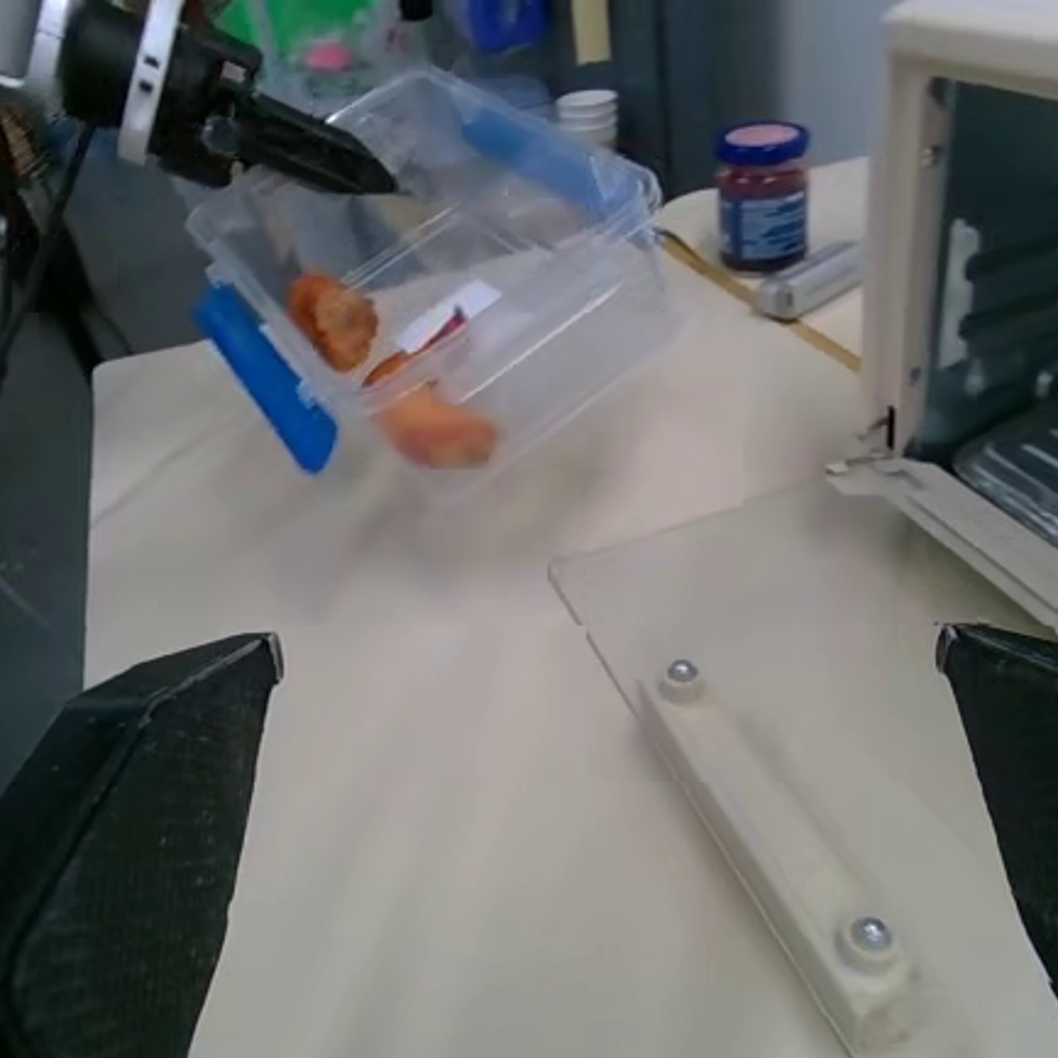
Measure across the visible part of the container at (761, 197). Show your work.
Actual size: about 5.4 cm
Edges: (719, 197), (807, 197)
Size in pixels = 807 - 719 = 88 px
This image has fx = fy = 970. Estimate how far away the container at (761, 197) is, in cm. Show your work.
Distance = focal length * actual size / size in pixels = 970 * 5.4 / 88 = 59.5 cm
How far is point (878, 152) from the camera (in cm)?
31.9
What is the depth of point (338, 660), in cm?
38.4
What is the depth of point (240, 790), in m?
0.091
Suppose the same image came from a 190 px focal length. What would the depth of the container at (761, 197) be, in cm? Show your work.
Distance = focal length * actual size / size in pixels = 190 * 5.4 / 88 = 11.7 cm
